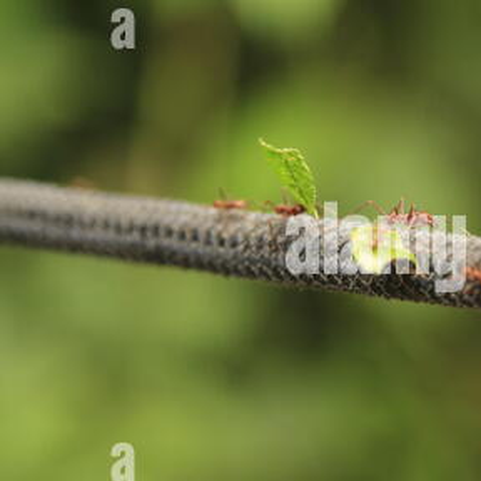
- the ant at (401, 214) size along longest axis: 1 centimetre
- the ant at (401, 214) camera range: 21 centimetres
